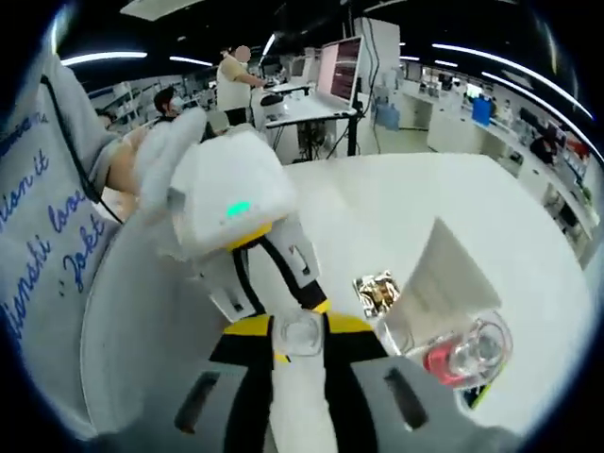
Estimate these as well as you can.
I wonder if pixel (367, 183) is further away from the camera than pixel (193, 192).
A: No B: Yes
B
camera to pixel (381, 160) distance pls
A: 0.28 m B: 0.54 m C: 1.03 m
B
Is pixel (265, 172) at a shallower depth than pixel (288, 91)?
A: No B: Yes
B
Pixel (367, 183) is how far from pixel (265, 172)?
A: 0.41 m B: 0.25 m C: 0.67 m D: 1.11 m
A
Distance, pixel (288, 91) to pixel (193, 192)?
A: 14.53 m B: 3.08 m C: 6.69 m D: 1.42 m
D
Looking at this photo, is pixel (337, 236) farther from the camera than pixel (354, 92)?
A: Yes B: No
B
How long would a straight line from pixel (381, 160) to pixel (337, 236) be?
A: 0.34 m B: 0.20 m
A
